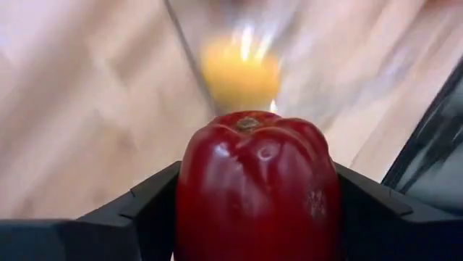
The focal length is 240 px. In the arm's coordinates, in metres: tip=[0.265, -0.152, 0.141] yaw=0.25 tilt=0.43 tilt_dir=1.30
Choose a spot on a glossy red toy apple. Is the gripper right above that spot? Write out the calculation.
Glossy red toy apple: pixel (257, 190)
Spot straight below the gripper: (254, 173)
Error right in the picture ≈ -0.013 m
Error up in the picture ≈ 0.001 m
Picture right, in the arm's axes = (cos(yaw), sin(yaw)) = (cos(0.25), sin(0.25)) = (0.969, 0.247)
Picture up, in the arm's axes = (-sin(yaw), cos(yaw)) = (-0.247, 0.969)
Move = error right × picture right + error up × picture up = -0.013 × (0.969, 0.247) + 0.001 × (-0.247, 0.969) = (-0.013, -0.002) m
Target = tip + move = (0.265, -0.152) + (-0.013, -0.002) = (0.252, -0.154) m
Distance to move = √((-0.013)² + (-0.002)²) = 0.013 m
Lined up (within 0.02 m)? 0.013 < 0.02, so yes
